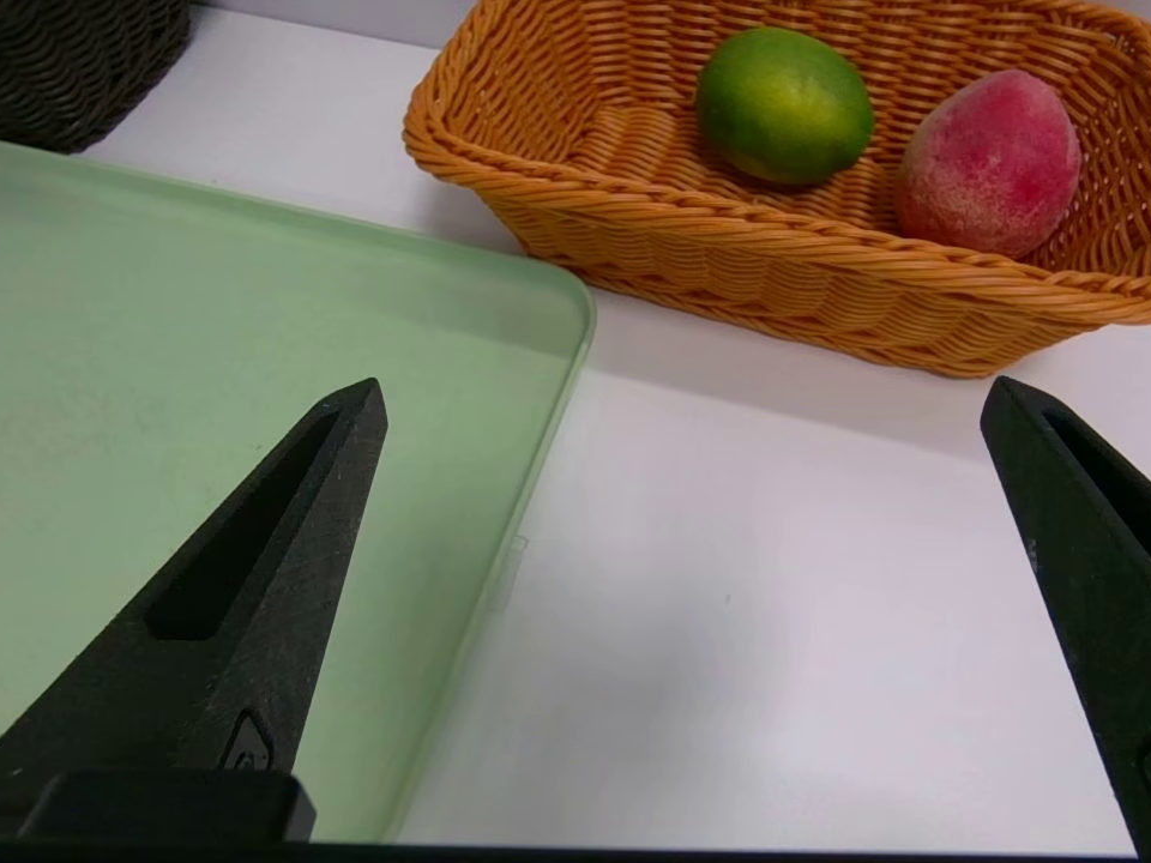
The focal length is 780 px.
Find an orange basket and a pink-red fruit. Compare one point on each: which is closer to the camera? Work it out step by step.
Orange basket: at (552, 103), depth ≈ 38.5 cm
Pink-red fruit: at (994, 154), depth ≈ 30.6 cm
Compare the depths: 30.6 < 38.5
Answer: pink-red fruit
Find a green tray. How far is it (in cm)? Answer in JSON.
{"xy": [104, 315], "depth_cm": 34.7}
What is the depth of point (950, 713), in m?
0.262
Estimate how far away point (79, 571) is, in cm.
28.3
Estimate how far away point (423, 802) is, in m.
0.245
